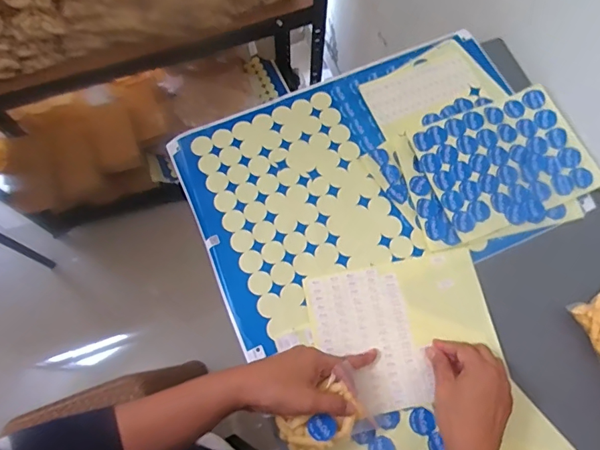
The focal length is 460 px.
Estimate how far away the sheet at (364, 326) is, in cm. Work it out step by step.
Opposite edges: (355, 270), (385, 413)
Real size ≈ 16.9 cm
Size in pixels = √((385 − 355)² + (413 − 270)²) = 146 px
Depth = focal length × real size ÷ size in pixels = 460 × 16.9 ÷ 146 = 53.2 cm
